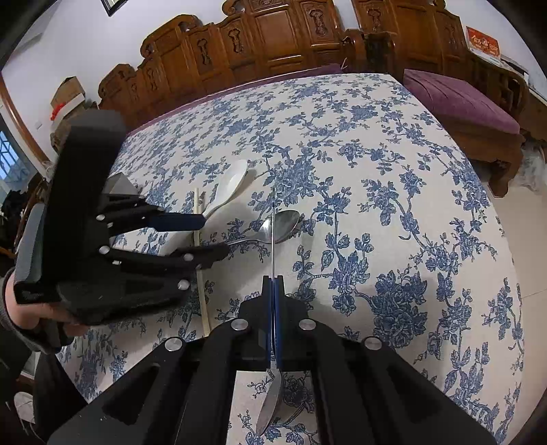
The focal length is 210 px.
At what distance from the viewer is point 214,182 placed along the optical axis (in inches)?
10.96

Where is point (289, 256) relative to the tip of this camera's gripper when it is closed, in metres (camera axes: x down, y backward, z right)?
(-0.014, -0.053, 0.014)

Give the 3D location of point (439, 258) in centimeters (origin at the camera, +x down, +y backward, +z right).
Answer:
(2.3, -13.7, 14.2)

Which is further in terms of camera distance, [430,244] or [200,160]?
[200,160]

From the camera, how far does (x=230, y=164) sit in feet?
0.96

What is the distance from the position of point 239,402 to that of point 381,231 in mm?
184

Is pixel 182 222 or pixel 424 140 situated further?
pixel 424 140

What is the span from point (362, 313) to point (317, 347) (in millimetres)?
89

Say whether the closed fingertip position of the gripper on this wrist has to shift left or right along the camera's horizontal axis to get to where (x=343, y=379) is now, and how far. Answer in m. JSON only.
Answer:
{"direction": "right", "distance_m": 0.021}

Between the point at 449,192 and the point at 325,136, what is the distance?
184mm

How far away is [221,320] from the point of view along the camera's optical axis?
0.538ft

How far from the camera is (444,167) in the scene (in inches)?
7.27

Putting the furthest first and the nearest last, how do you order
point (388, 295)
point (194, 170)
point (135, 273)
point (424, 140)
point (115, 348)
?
point (194, 170), point (424, 140), point (115, 348), point (388, 295), point (135, 273)

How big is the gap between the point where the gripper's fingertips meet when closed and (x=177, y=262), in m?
0.07

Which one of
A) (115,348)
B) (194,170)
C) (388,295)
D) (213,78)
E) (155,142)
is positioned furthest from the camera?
(213,78)

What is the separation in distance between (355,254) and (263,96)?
0.46 metres

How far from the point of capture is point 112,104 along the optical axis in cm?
122.4

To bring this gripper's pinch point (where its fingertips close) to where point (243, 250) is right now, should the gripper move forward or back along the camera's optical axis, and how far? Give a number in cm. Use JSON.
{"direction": "forward", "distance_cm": 7.1}

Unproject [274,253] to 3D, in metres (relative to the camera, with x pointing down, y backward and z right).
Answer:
(0.020, -0.188, 0.002)

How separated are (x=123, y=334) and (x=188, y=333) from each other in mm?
102

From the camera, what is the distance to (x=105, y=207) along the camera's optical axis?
0.443ft

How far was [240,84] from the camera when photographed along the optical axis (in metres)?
1.02

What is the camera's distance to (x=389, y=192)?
19.0 centimetres

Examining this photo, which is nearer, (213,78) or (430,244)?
(430,244)

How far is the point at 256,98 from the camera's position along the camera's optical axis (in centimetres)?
45.2

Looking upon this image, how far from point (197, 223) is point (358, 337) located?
17.8 cm

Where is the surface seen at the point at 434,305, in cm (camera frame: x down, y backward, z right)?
(5.7, -11.9, 12.5)
